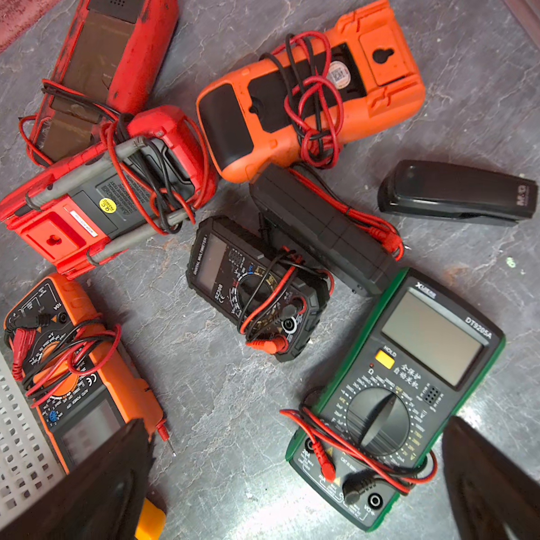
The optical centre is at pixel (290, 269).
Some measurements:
How far is the black stapler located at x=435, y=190 from the fingertips along the camera's axes (x right, y down, z forward)? Express x, y, z in millimeters as the signed offset from the fingertips to it.
[99, -99, 114]
vector from the fingertips to the face-down orange meter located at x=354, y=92, camera axes (x right, y down, z forward), in millimeters?
[48, -172, 134]
Measured from the gripper fingertips, where does the green multimeter sit? Use millimeters and the camera axes x right, y down, z forward, and give x, y, z.
[98, 9, 126]
